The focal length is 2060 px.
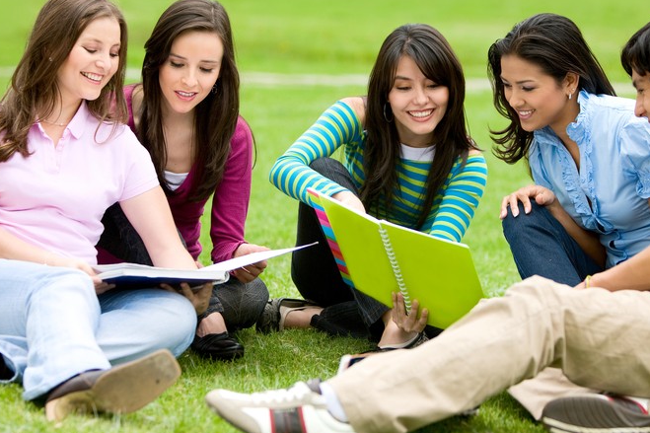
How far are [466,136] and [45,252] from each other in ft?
7.13

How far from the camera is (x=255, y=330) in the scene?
937 cm

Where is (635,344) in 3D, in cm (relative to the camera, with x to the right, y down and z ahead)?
(93, 39, 619)

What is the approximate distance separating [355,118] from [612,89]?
1.12m

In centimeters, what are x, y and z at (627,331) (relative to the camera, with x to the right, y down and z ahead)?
(91, 35, 616)

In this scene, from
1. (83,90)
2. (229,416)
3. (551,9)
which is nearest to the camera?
(229,416)

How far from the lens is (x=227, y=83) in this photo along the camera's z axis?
867cm

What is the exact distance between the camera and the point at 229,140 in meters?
8.71

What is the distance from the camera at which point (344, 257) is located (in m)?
8.09

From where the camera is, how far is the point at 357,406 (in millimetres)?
5828

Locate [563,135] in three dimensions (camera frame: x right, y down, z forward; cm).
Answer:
(98, -33, 841)

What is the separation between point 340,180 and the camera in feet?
27.7

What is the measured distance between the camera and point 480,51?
41.7 metres

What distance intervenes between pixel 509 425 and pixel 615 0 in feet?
176

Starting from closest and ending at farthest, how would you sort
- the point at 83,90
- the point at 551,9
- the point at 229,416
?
the point at 229,416, the point at 83,90, the point at 551,9

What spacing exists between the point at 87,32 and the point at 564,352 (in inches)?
97.2

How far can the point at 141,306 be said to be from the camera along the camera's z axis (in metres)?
7.33

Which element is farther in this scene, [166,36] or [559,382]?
[166,36]

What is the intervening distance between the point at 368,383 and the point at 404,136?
3231 millimetres

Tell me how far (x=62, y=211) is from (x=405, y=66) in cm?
164

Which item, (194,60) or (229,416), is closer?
(229,416)

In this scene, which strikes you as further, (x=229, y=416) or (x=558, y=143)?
(x=558, y=143)

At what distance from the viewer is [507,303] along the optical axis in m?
6.00
